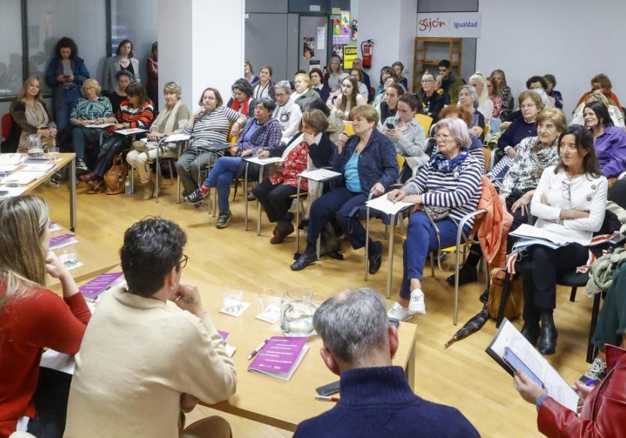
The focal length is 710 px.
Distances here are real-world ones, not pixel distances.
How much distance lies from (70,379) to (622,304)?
280 cm

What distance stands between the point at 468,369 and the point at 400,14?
9287 mm

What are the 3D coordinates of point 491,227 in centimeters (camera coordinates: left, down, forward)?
(-118, 6, 475)

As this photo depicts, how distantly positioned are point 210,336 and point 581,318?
3442 millimetres

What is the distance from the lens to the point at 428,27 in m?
12.5

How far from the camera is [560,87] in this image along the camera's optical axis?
10719 millimetres

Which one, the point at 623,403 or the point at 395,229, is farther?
the point at 395,229

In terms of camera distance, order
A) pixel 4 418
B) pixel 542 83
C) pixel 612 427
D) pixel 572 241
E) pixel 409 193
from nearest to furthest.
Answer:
pixel 612 427, pixel 4 418, pixel 572 241, pixel 409 193, pixel 542 83

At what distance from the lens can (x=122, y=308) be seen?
2000 mm

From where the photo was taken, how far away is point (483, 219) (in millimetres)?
4844

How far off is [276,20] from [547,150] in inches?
365

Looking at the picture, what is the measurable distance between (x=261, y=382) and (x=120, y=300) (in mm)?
592

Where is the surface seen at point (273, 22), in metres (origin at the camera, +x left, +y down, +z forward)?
(0.76, -3.79, 13.60)

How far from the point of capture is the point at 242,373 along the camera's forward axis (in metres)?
2.41

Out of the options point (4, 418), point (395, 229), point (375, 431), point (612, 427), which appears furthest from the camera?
point (395, 229)

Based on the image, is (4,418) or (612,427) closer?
(612,427)

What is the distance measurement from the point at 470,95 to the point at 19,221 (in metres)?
6.56

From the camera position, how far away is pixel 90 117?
871 centimetres

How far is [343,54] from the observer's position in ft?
46.7

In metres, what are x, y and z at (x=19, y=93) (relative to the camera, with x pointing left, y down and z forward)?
(3.70, -1.59, 8.84)

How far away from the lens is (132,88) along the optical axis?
8.71 metres

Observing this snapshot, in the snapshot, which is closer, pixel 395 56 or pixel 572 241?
pixel 572 241

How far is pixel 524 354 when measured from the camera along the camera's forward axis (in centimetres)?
241
